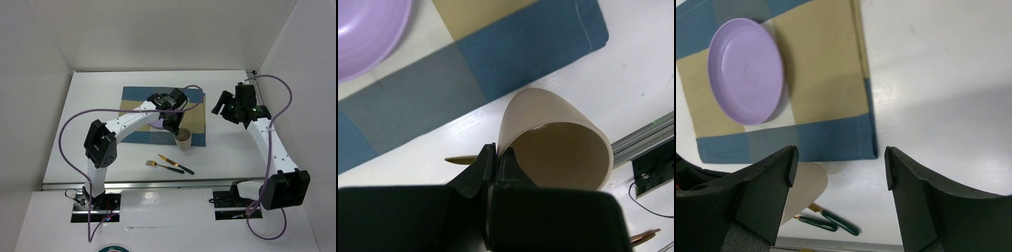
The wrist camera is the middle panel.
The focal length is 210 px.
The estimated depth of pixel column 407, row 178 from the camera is 27.5 cm.
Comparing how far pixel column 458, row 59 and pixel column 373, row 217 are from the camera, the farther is pixel column 458, row 59.
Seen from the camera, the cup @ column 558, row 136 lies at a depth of 20.1 cm.
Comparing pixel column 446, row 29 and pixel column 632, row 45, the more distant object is pixel column 632, row 45.
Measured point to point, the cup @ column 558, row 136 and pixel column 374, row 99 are 19.1 cm apart.
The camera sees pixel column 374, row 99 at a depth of 21.0 cm.
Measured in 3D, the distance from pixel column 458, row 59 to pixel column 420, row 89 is 5.1 cm.
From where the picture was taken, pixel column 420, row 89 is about 21.5 cm away.
